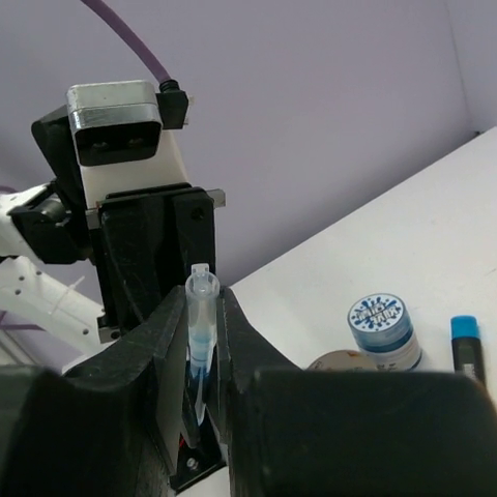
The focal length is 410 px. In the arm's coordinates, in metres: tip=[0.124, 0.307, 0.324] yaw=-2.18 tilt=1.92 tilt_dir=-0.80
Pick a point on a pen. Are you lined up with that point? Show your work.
Pen: pixel (465, 337)
Going straight down, the gripper lands: below the image
Gap right in the image ≈ 0.142 m
Gap up in the image ≈ 0.209 m
Image right, in the arm's axes = (cos(yaw), sin(yaw)) = (cos(-2.18), sin(-2.18)) = (-0.572, -0.820)
Image up, in the arm's axes = (-sin(yaw), cos(yaw)) = (0.820, -0.572)
Move = gap right × image right + gap up × image up = 0.142 × (-0.572, -0.820) + 0.209 × (0.820, -0.572) = (0.090, -0.236) m
Goal = tip + move = (0.124, 0.307) + (0.090, -0.236) = (0.214, 0.071) m
Distance to move = √(0.090² + (-0.236)²) = 0.253 m
Lined up (within 0.02 m)? 0.253 ≥ 0.02, so no
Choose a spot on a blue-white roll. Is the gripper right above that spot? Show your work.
Blue-white roll: pixel (380, 323)
Going straight down, the gripper lands: below the image
Gap right in the image ≈ 0.069 m
Gap up in the image ≈ 0.219 m
Image right, in the arm's axes = (cos(yaw), sin(yaw)) = (cos(-2.18), sin(-2.18)) = (-0.572, -0.820)
Image up, in the arm's axes = (-sin(yaw), cos(yaw)) = (0.820, -0.572)
Move = gap right × image right + gap up × image up = 0.069 × (-0.572, -0.820) + 0.219 × (0.820, -0.572) = (0.140, -0.182) m
Goal = tip + move = (0.124, 0.307) + (0.140, -0.182) = (0.264, 0.125) m
Distance to move = √(0.140² + (-0.182)²) = 0.230 m
Lined up (within 0.02 m)? 0.230 ≥ 0.02, so no
